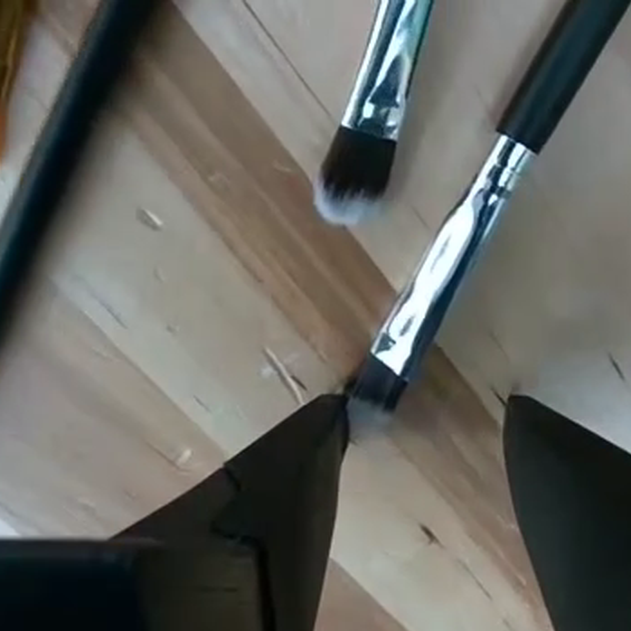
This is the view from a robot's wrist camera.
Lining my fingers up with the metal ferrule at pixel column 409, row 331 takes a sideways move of 4 mm left.
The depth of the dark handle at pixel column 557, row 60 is 80 mm.
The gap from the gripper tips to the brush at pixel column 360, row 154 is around 53 mm.
